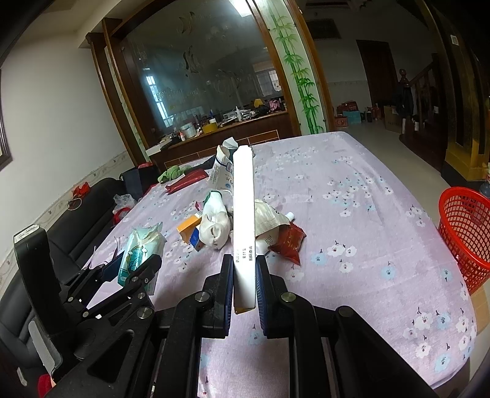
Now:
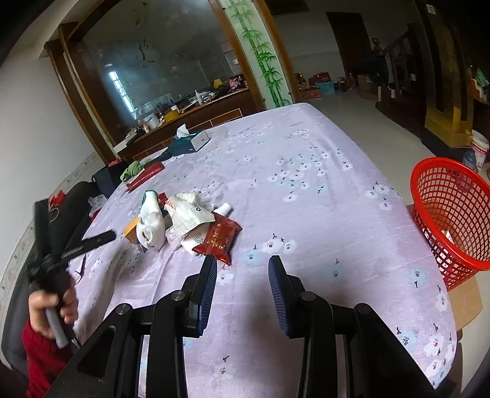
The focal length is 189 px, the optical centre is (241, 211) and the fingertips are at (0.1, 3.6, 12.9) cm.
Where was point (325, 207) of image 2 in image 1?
[375, 222]
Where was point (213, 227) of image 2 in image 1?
[287, 230]
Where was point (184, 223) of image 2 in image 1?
[264, 223]
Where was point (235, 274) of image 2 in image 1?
[305, 273]
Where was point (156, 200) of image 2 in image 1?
[222, 201]
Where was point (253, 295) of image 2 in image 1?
[324, 291]
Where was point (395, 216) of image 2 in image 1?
[428, 231]
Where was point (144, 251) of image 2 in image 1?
[199, 249]
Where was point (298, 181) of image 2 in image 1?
[350, 200]
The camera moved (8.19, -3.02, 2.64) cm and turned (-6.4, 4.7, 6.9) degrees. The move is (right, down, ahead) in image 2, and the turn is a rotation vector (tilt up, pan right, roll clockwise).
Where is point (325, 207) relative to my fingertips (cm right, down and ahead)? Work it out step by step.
Match in image 1: (375, 222)
Lens distortion: too large to triangulate
Estimated depth ~ 24.1 cm
Right of the camera ~ 11.6 cm
Down from the camera ~ -0.6 cm
From the fingertips = (right, down, depth) - fingertips = (11.6, -0.6, 24.1) - (0.1, 3.6, 12.9) = (11.5, -4.2, 11.2) cm
Between the fingers? no
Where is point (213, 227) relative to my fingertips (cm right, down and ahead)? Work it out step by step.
Match in image 1: (287, 230)
Lens distortion: small
Corrected for the turn = (287, 230) rotated by (6.4, -4.7, -6.9) degrees = (271, 204)
Parallax in x = 271 - 213 = 58 px
Pixels from centre = 271 - 241 = 30 px
Depth = (focal length * move right - pixels from centre * move ahead) / parallax = (189 * 8.19 - 30 * 2.64) / 58 = (1547.91 - 79.2) / 58 = 1468.71 / 58 = 25.3 cm
Right of the camera = (x - centre x) * depth / focal length = (213 - 241) * 25.3 / 189 = -3.7 cm
Down from the camera = (y - centre y) * depth / focal length = (227 - 211) * 25.3 / 189 = 2.1 cm
From the fingertips = (right, down, depth) - fingertips = (-3.7, 2.1, 25.3) - (0.1, 3.6, 12.9) = (-3.8, -1.5, 12.4) cm
Between the fingers? no
